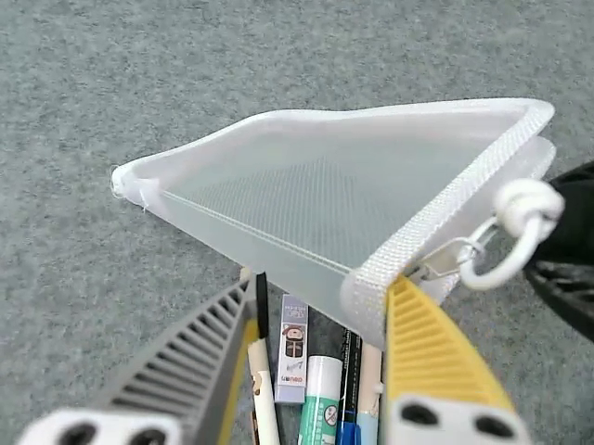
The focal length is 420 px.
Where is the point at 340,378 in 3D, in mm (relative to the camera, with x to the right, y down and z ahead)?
(29, 87, 229)

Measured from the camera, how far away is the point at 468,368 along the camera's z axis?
0.285 ft

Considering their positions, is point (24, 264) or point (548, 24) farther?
point (548, 24)

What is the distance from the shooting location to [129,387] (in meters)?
0.083

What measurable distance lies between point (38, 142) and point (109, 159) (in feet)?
0.143

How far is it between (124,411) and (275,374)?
16.2cm

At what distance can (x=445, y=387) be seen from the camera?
83mm

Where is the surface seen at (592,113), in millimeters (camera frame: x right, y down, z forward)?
(251, -85, 346)

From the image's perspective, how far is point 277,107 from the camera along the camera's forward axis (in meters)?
0.299

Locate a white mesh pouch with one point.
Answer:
(325, 195)

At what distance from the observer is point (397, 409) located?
7.7 centimetres

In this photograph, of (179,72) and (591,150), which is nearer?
(179,72)

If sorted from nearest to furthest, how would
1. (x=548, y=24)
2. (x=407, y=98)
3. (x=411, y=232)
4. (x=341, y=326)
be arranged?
1. (x=411, y=232)
2. (x=341, y=326)
3. (x=407, y=98)
4. (x=548, y=24)

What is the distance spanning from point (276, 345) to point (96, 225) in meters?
0.124

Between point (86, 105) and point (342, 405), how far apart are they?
24.1 centimetres

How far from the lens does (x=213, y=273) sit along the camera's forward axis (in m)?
0.246

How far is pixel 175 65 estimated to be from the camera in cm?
29.9

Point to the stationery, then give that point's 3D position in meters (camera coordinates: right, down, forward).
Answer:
(316, 390), at (0.015, 0.090, 0.220)

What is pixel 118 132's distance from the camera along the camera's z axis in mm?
271
